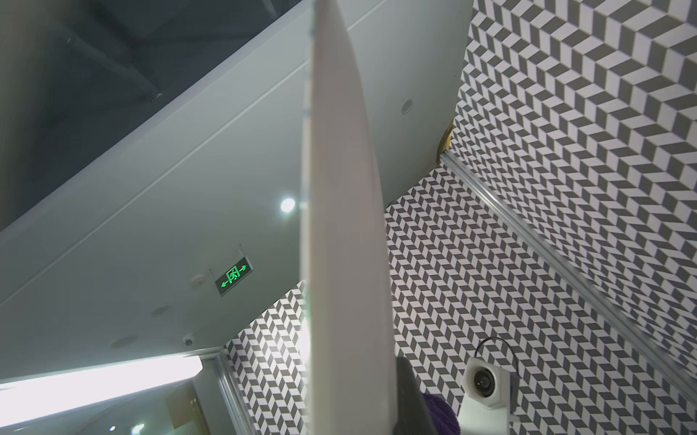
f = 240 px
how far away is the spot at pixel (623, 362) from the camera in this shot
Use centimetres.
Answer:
61.4 centimetres
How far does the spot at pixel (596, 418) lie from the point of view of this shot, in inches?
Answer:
23.5 inches
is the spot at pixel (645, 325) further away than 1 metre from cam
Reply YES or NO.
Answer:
NO
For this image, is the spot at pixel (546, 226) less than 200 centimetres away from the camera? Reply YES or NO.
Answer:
YES
